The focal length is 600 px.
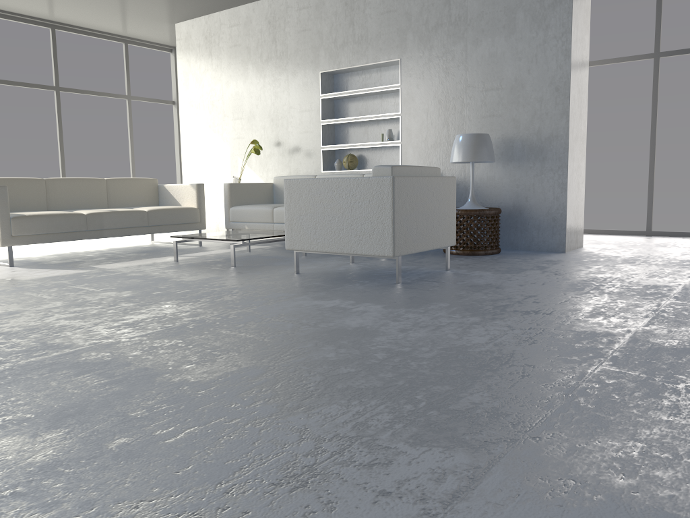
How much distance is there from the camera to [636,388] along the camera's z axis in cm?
159

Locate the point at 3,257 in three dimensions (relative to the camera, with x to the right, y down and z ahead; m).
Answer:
(-2.83, -0.01, 4.95)

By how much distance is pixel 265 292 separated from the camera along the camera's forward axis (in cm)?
312

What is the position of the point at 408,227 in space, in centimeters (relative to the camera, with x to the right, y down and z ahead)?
(36, -18, 334)

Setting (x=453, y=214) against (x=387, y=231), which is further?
(x=453, y=214)

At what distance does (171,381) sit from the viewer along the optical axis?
1.70m

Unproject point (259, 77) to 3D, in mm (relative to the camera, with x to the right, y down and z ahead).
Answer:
(-914, -1948, 6410)

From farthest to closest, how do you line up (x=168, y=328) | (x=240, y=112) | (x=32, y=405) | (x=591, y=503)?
(x=240, y=112)
(x=168, y=328)
(x=32, y=405)
(x=591, y=503)

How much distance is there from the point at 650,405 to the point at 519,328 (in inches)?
31.6

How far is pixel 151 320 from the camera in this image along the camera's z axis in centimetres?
249

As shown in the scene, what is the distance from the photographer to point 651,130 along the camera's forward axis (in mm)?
5833

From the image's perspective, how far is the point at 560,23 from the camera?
452 centimetres

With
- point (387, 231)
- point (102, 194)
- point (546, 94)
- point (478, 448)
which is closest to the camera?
point (478, 448)

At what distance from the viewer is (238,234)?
15.1 feet

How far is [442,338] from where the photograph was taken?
6.97ft

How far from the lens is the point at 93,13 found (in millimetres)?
6653

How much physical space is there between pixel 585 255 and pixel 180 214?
348 cm

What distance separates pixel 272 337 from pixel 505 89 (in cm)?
349

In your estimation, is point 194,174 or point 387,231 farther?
point 194,174

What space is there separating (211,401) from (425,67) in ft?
14.3

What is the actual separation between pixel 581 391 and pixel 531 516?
665 mm

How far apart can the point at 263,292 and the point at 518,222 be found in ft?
8.49

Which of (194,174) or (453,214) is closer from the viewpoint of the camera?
(453,214)
